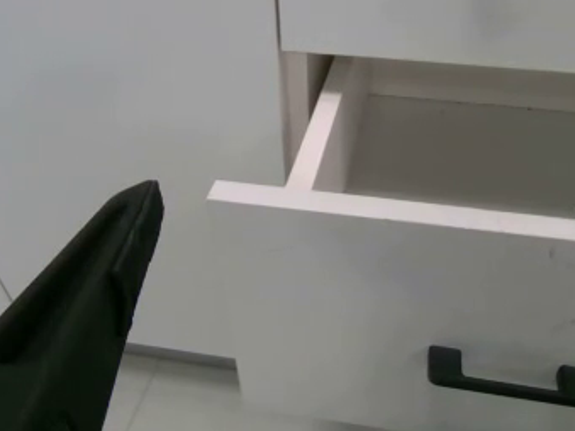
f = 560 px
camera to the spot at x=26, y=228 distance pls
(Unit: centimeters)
63.1 cm or so.
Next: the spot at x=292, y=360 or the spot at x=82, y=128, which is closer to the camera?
The spot at x=292, y=360 is in front.
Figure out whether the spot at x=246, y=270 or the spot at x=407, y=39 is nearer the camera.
The spot at x=246, y=270 is nearer.
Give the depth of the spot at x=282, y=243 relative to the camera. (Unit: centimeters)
30.1 cm or so.
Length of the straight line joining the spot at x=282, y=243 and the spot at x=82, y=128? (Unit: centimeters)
30.6 cm
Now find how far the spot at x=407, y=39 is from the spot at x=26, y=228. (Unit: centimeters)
Best guess: 45.9 cm.
